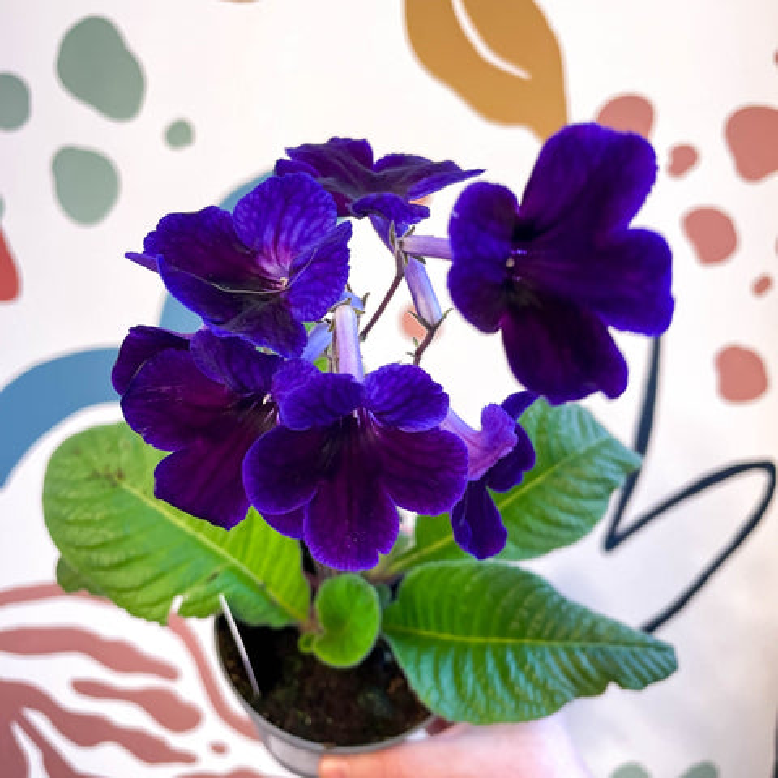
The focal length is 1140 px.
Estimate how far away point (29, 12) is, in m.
0.64
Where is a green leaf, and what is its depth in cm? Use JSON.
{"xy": [509, 645], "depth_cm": 51.0}
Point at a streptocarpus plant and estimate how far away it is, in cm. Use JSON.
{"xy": [384, 431], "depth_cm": 41.0}
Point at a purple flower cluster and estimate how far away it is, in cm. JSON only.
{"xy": [381, 412], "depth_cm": 39.7}
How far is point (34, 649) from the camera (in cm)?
72.5
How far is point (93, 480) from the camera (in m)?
0.52
